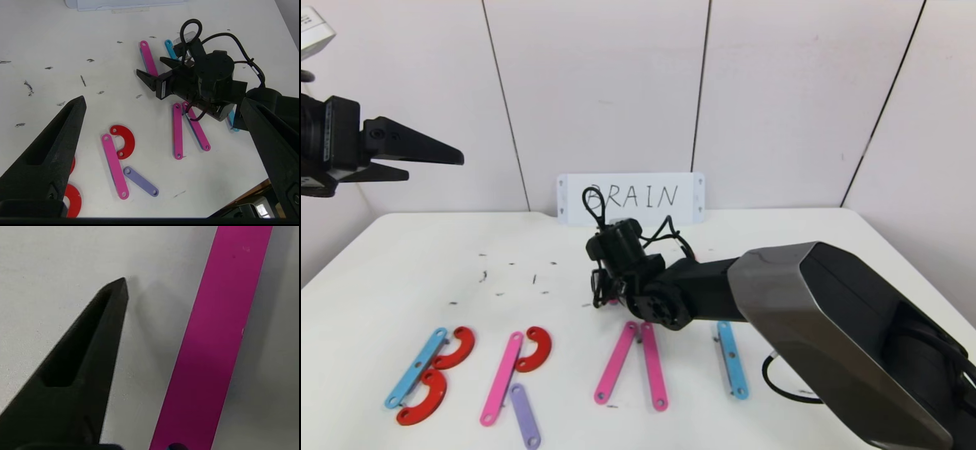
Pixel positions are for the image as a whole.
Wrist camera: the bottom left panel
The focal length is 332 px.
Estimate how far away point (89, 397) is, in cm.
8.1
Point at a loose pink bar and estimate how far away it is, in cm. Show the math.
Pixel: (222, 305)
Edges: (195, 301), (248, 317)
Apparent size = sqrt((248 - 195)^2 + (317 - 301)^2) = 55 px
Actual size ≈ 2.0 cm
Depth = focal length * actual size / apparent size = 332 * 2.0 / 55 = 12.1 cm
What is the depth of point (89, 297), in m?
0.136
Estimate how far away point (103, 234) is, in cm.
14.2
